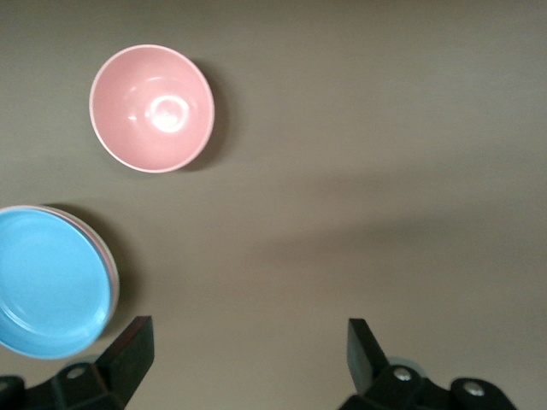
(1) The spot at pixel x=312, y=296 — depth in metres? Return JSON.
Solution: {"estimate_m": 0.449}
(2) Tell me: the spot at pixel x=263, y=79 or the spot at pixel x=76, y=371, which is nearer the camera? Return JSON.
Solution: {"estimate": "spot at pixel x=76, y=371"}
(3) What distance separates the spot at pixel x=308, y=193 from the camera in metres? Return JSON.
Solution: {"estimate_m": 0.424}
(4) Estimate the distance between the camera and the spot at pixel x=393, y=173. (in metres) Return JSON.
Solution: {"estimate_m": 0.418}
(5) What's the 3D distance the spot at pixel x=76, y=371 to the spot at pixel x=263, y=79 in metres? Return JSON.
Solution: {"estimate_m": 0.367}
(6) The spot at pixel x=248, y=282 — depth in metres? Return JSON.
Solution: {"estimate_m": 0.447}
